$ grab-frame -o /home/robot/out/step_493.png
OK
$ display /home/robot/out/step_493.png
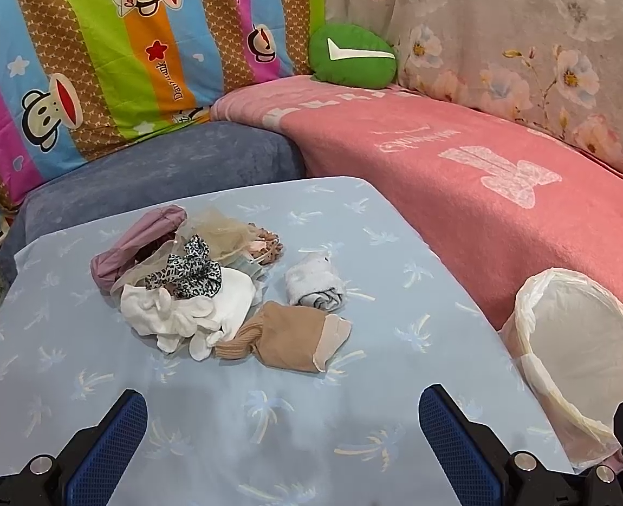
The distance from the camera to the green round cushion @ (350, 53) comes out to 1.148 metres.
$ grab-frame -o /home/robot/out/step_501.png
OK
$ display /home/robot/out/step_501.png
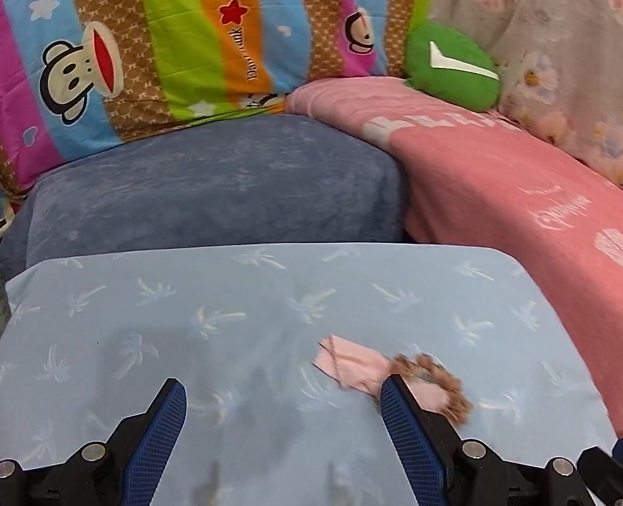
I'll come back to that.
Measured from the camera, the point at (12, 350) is 0.241 metres away.
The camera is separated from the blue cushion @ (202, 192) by 0.498 metres.
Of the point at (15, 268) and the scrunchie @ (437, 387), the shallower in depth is the scrunchie @ (437, 387).
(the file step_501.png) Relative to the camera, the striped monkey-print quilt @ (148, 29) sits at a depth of 0.525 metres.
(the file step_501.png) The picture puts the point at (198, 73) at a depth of 0.664 metres.
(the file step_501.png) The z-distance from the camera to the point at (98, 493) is 0.049 metres.
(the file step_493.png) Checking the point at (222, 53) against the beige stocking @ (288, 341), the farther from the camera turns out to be the point at (222, 53).
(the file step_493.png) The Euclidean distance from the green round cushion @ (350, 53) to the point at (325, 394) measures 1.273 metres.
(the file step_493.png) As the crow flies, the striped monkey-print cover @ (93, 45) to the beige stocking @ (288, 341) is 0.938 metres.
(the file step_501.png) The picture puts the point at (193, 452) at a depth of 0.197 metres.
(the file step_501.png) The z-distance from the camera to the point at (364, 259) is 0.379 metres.
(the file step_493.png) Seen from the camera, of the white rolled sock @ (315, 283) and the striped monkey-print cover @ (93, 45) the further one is the striped monkey-print cover.
